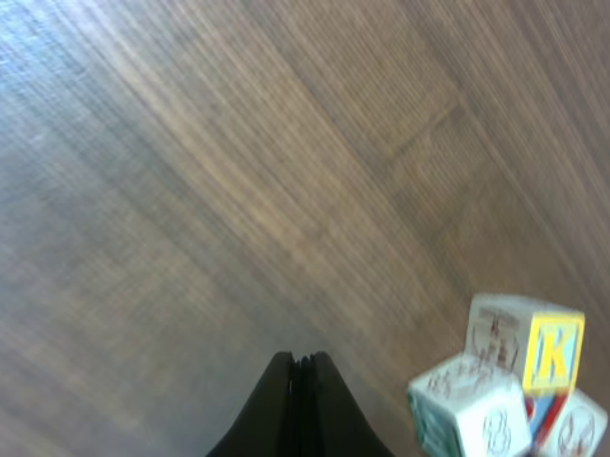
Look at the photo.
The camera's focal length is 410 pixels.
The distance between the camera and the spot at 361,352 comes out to 15.7 cm.
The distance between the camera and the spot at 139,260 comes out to 12.5 cm.
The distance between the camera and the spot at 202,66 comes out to 12.9 cm.
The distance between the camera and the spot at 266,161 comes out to 13.8 cm.
